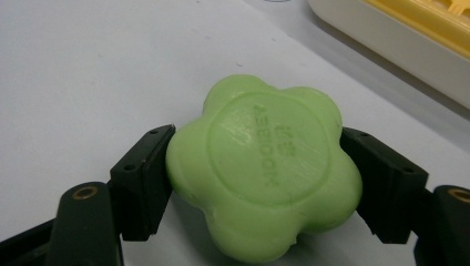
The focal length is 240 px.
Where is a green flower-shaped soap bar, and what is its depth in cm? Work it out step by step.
Pixel: (262, 169)
Edges: (189, 201), (340, 120)
Size in the image = sqrt((340 - 189)^2 + (201 - 120)^2) = 171 px
Real size: about 5.1 cm
Depth = focal length * real size / size in the image = 240 * 5.1 / 171 = 7.2 cm
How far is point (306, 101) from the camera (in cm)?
8.1
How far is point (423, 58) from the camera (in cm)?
11.1
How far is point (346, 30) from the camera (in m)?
0.13
